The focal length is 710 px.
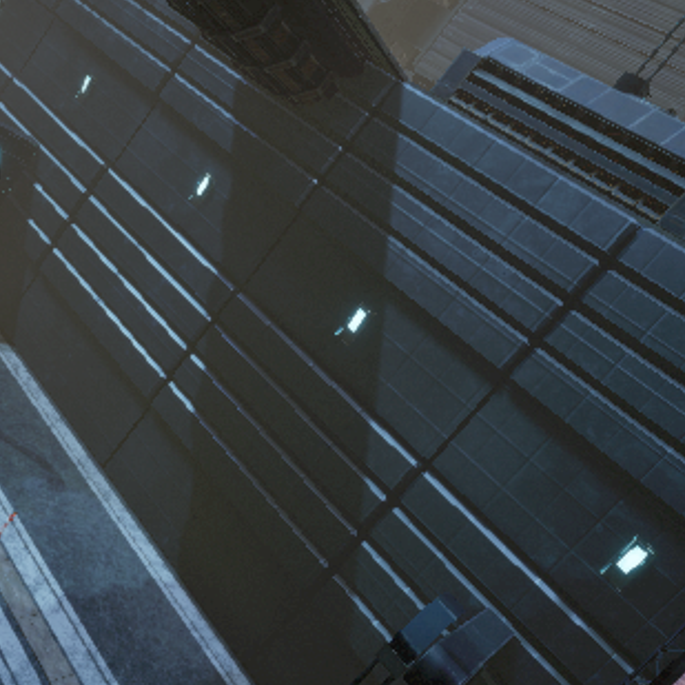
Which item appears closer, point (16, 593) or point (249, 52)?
point (16, 593)

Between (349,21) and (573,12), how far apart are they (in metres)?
14.6

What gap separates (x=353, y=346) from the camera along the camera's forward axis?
15.6m

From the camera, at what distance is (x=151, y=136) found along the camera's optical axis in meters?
18.9

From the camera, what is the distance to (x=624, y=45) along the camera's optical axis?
1013 inches

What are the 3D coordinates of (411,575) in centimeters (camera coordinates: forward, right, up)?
(1417, 120, -446)

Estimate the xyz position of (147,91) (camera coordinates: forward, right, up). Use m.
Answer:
(19.24, -5.57, 7.10)

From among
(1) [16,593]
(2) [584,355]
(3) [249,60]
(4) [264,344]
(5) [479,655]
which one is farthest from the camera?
(4) [264,344]

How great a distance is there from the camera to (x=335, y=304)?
15950 mm

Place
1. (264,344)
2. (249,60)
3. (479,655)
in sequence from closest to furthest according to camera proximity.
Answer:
1. (479,655)
2. (249,60)
3. (264,344)

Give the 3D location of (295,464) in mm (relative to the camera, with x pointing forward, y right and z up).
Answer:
(15574, -1116, -2643)

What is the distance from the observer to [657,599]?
42.2ft

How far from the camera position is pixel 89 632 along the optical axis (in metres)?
12.7

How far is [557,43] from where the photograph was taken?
26.5 metres

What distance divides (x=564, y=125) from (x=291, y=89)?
18.9 ft

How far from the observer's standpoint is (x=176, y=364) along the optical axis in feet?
56.4

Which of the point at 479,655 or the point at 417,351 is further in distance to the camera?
the point at 417,351

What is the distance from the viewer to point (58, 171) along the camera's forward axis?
782 inches

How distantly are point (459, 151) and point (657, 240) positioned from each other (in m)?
4.10

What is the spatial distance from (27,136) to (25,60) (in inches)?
132

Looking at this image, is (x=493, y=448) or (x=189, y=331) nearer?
(x=493, y=448)

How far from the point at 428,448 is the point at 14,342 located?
1260cm

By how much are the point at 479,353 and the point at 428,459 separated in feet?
7.71
